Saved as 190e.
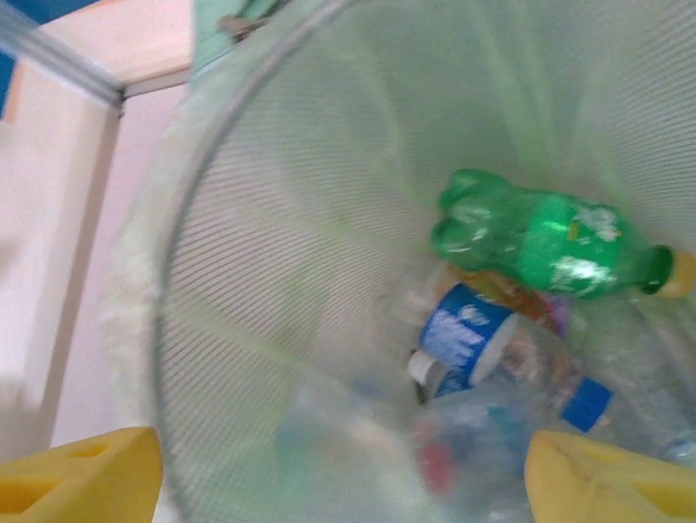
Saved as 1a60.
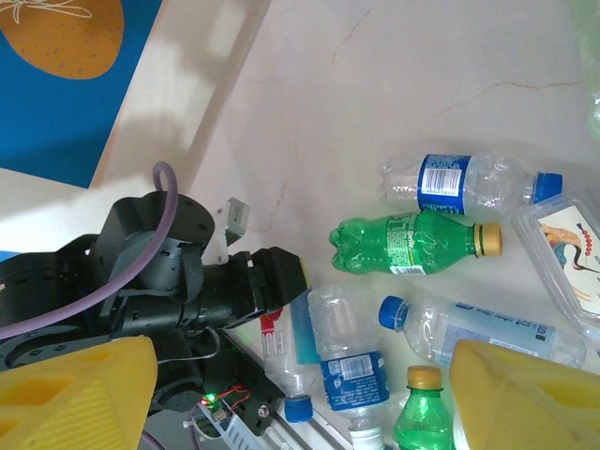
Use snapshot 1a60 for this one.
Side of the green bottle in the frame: right.
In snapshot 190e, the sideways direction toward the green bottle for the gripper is right.
